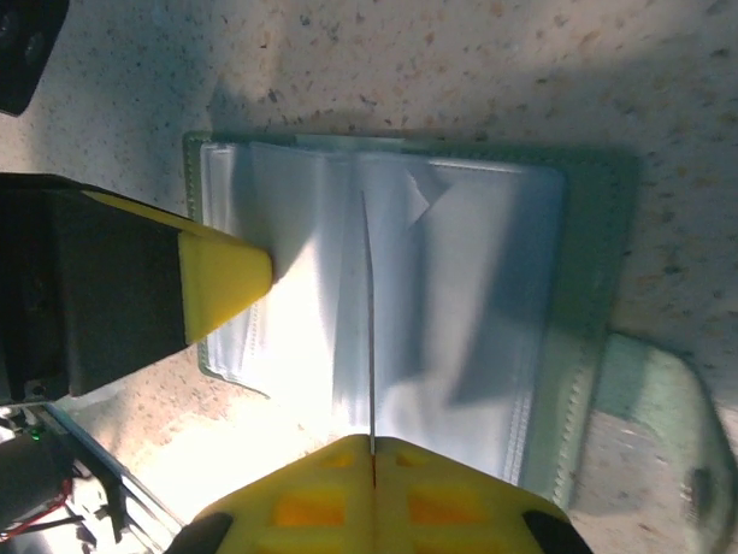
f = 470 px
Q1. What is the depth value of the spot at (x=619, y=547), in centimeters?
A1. 12.4

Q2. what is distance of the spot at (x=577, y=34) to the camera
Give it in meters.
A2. 0.102

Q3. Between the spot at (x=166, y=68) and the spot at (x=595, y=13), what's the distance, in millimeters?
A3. 162

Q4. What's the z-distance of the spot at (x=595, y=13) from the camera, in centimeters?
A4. 9.9

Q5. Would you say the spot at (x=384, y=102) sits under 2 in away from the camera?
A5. No

